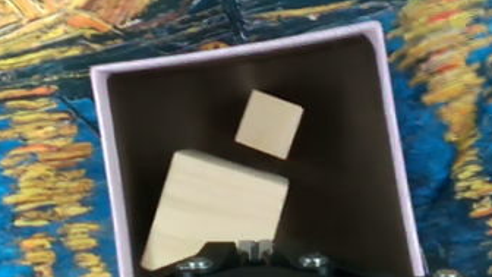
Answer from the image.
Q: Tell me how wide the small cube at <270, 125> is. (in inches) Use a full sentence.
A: The physical width of the small cube at <270, 125> comes out to 1.2 inches.
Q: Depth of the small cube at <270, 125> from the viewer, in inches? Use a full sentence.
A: Seen from the camera, the small cube at <270, 125> lies at a depth of 14.4 inches.
